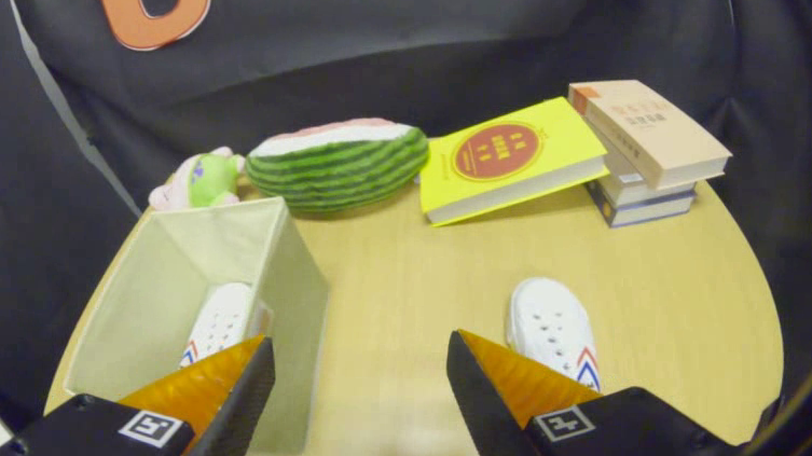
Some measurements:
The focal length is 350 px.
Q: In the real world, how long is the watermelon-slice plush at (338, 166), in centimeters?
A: 27.2 cm.
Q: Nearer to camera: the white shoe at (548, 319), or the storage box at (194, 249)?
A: The white shoe.
